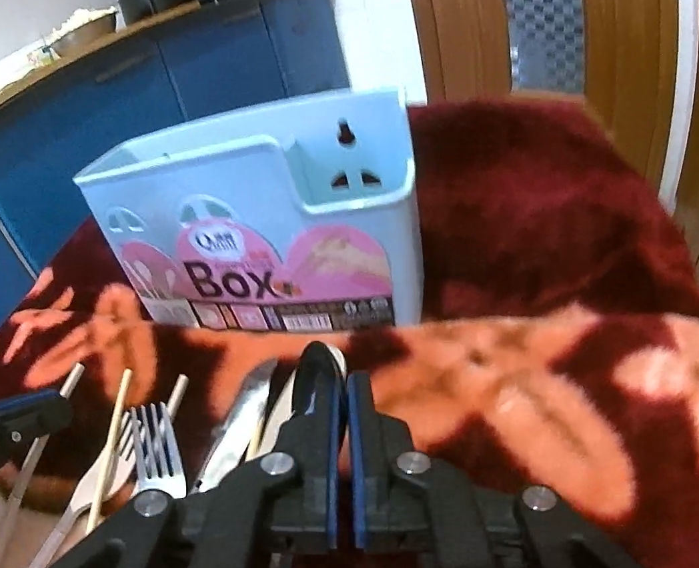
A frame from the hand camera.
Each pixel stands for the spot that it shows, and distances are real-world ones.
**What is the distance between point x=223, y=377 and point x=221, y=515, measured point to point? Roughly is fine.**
They're about 15 cm apart.

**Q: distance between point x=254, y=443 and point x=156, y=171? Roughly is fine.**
Close to 14 cm.

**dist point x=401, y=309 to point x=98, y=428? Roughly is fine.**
The distance is about 19 cm.

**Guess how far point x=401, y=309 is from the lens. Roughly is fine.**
21 cm from the camera.

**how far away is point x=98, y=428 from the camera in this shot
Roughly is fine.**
Its depth is about 19 cm.

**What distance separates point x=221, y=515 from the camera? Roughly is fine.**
Maybe 6 cm.

